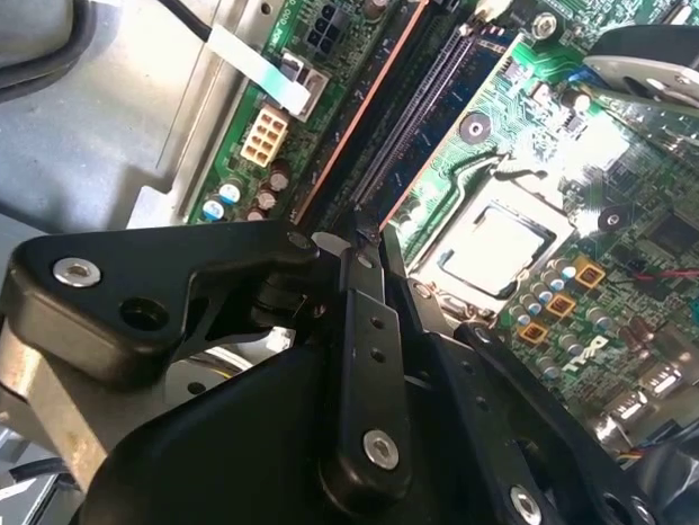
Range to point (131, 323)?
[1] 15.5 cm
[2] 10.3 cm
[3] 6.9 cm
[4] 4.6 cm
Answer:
3
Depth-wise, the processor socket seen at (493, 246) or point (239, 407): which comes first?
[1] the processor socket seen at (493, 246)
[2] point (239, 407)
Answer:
2
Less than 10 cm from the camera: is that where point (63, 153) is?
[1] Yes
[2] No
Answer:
2
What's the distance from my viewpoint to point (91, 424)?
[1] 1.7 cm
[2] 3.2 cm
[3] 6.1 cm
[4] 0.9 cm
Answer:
3
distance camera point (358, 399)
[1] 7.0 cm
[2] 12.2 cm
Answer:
1
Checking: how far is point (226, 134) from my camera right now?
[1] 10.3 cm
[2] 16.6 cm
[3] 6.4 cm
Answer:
2
